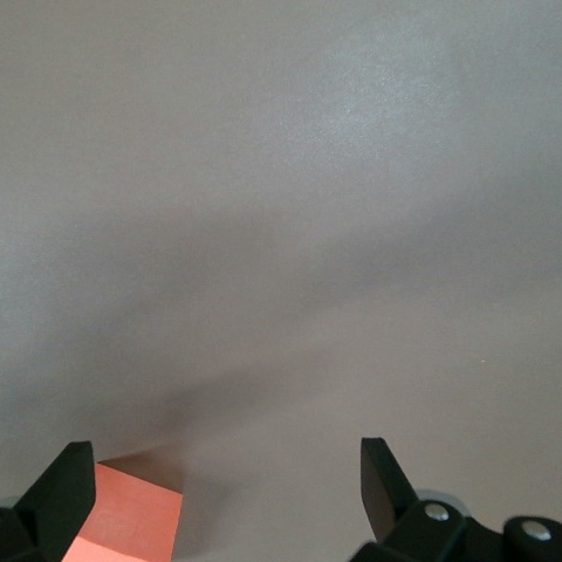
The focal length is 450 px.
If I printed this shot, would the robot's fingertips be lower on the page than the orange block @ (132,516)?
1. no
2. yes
1. no
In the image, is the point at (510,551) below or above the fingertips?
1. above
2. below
2. below
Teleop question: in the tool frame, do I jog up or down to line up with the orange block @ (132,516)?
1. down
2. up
1. down
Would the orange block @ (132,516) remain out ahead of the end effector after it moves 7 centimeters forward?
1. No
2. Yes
2. Yes
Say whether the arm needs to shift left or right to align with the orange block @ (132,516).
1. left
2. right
1. left
